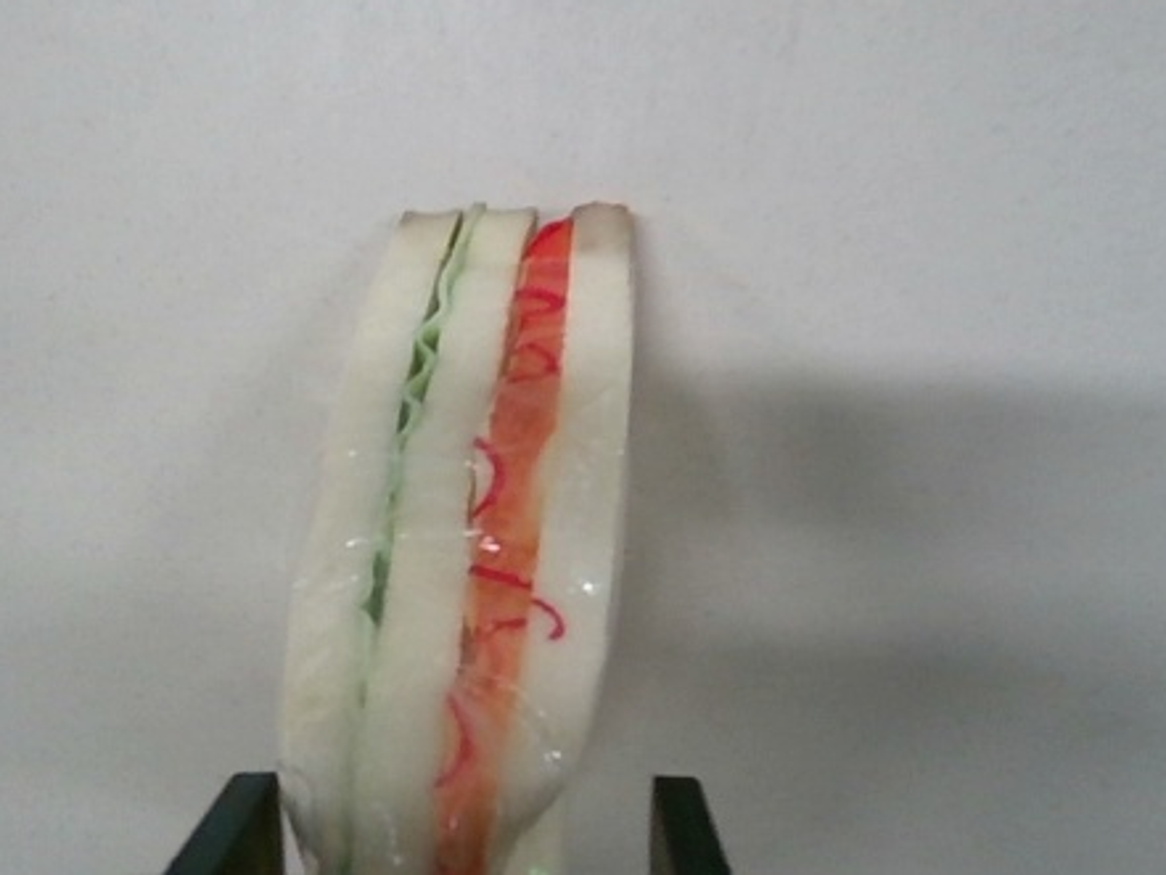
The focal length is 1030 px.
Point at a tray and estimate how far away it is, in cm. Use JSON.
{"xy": [1000, 627], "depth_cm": 21.4}
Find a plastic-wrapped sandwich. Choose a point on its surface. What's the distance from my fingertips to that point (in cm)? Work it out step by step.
Where the fingertips would meet: pixel (470, 818), depth ≈ 16.3 cm
Plastic-wrapped sandwich: pixel (448, 633), depth ≈ 14.1 cm
Forward = object depth − fingertip depth = 14.1 − 16.3 = -2.2 cm
Right of the fingertips ≈ -0.1 cm
Down from the fingertips ≈ -3.3 cm
Distance = √(forward² + right² + down²) = √((-2.2)² + (-0.1)² + (-3.3)²) = 4.0 cm
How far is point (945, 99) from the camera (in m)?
0.19
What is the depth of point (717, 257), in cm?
20.0
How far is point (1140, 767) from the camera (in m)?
0.22
